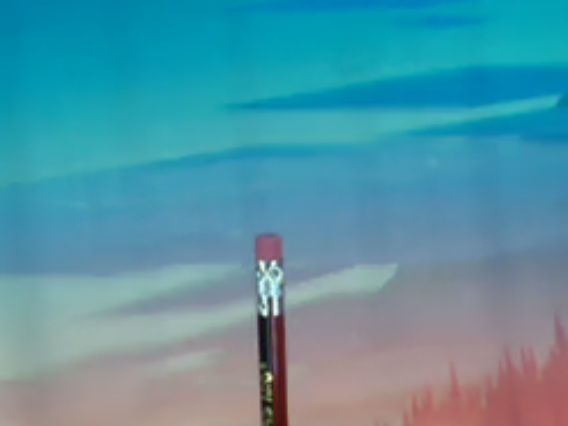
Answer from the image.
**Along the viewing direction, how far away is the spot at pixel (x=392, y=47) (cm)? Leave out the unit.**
35.7

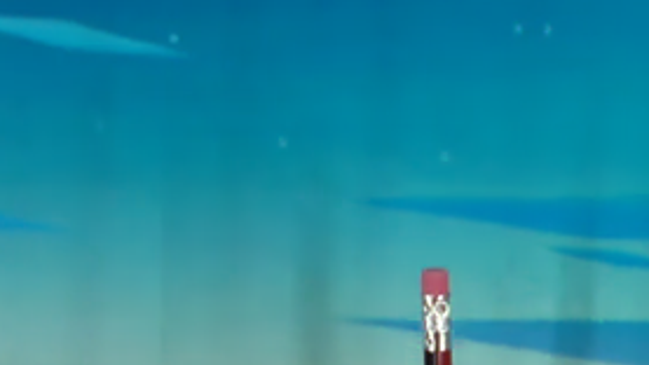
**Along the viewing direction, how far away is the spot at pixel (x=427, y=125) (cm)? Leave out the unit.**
29.5

